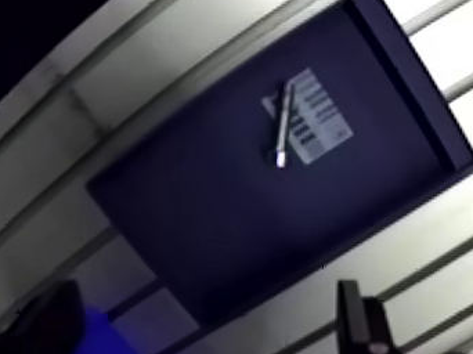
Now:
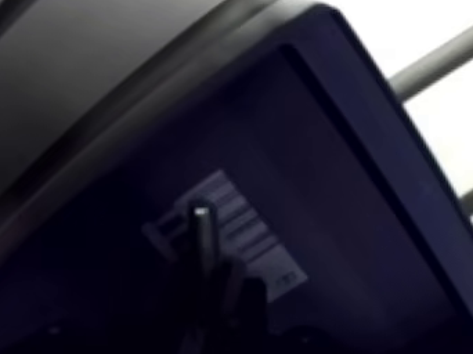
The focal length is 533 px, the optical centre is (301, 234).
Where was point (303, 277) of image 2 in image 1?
[350, 133]
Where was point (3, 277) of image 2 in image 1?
[165, 133]
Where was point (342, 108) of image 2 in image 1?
[375, 31]
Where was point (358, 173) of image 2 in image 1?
[382, 73]
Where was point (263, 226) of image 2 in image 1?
[330, 101]
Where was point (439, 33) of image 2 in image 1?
[423, 3]
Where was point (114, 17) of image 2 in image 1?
out of view
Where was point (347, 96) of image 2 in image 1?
[377, 25]
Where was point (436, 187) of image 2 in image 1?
[422, 73]
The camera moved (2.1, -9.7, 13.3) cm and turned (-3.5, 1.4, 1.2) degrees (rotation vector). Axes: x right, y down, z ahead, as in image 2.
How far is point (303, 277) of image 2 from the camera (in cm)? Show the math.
In image 1: (350, 133)
Lens distortion: small
Corrected for the turn = (350, 133) rotated by (3.5, -1.4, -1.2) degrees = (335, 98)
Shift in y = 98 - 277 = -179 px
Pixels from centre = 98 - 234 = -136 px
Depth = (focal length * move down - pixels from centre * move ahead) / shift = (533 * (-9.7) - (-136) * 13.3) / (-179) = (-5170.1 - (-1808.8)) / (-179) = -3361.3 / (-179) = 18.8 cm
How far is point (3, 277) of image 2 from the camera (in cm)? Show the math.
In image 1: (165, 133)
Lens distortion: too large to triangulate
Estimated depth: about 18.1 cm
